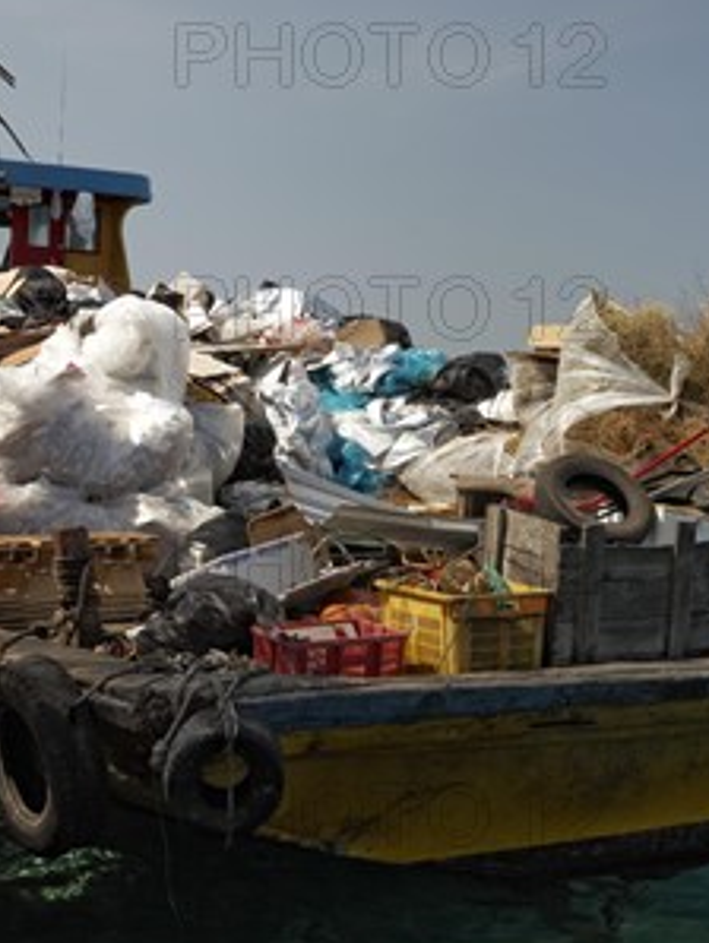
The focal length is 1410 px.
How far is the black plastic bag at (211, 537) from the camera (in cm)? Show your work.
Opposite edges: (183, 568), (245, 518)
True size ≈ 34.7 cm
Apparent size = √((245 - 183)² + (568 - 518)²) = 80 px
Distance = focal length × true size / apparent size = 1410 × 34.7 / 80 = 611.6 cm
